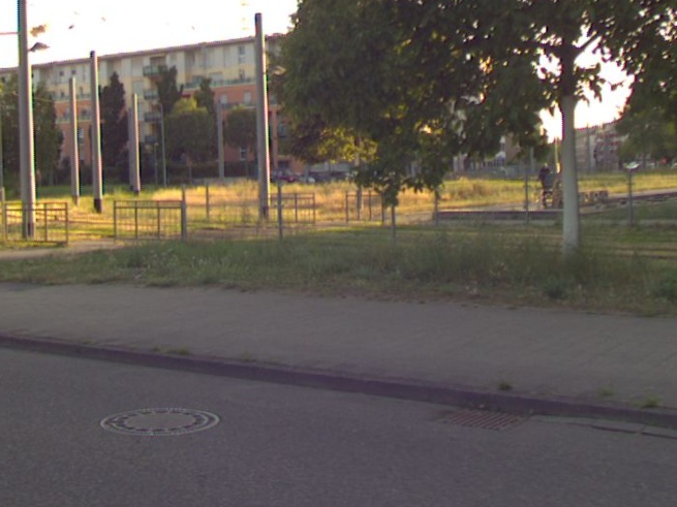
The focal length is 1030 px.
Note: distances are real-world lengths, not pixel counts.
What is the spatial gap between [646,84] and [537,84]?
9.41 feet

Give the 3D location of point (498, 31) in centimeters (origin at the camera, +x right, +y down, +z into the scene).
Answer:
(187, -255, 1222)

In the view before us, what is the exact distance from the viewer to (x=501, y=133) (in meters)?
11.9

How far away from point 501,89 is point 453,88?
1.28m

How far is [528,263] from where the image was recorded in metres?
13.4

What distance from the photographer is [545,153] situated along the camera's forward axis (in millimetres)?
13610

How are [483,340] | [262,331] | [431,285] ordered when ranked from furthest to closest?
[431,285]
[262,331]
[483,340]

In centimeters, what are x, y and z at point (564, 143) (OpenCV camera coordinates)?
(288, -140, 1345)

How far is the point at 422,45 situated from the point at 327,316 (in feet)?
14.4

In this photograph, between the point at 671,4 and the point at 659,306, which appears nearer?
the point at 659,306

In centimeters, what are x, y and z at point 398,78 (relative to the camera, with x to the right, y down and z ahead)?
(68, -196, 1189)

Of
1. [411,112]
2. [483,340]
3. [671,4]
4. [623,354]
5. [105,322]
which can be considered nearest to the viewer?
[623,354]

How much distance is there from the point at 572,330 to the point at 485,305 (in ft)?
5.48

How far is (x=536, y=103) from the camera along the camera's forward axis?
37.6 feet

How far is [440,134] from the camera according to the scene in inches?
556

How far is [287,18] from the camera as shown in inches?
1541

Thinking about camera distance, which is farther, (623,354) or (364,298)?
(364,298)

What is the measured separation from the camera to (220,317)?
10.8 meters

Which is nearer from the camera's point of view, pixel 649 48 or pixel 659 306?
pixel 659 306

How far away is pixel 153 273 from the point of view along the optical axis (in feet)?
50.5

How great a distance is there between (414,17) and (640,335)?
4956 mm

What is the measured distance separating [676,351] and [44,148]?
224 feet

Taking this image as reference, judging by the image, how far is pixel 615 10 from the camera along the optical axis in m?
11.3
